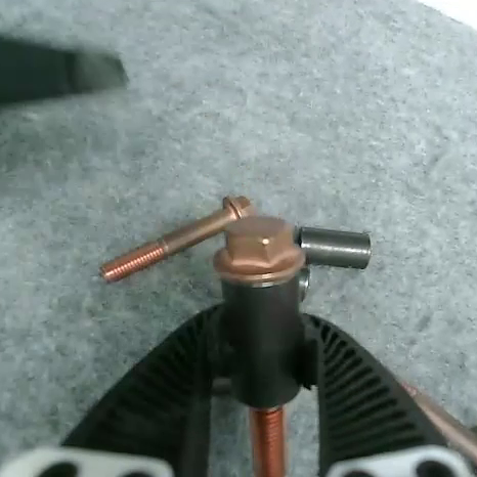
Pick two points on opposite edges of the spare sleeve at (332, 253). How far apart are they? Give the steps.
True size ≈ 1.7 cm
Opposite edges: (331, 266), (334, 231)
Size in pixels = √((334 - 331)² + (266 - 231)²) = 35 px
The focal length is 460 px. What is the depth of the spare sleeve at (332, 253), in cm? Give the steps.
Depth = focal length · true size / size in pixels = 460 · 1.7 / 35 = 22.3 cm
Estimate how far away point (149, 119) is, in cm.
26.3
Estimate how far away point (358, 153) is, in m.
0.279
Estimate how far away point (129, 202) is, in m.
0.225
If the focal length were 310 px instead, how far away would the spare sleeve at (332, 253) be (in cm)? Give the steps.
Depth = focal length · true size / size in pixels = 310 · 1.7 / 35 = 15.1 cm
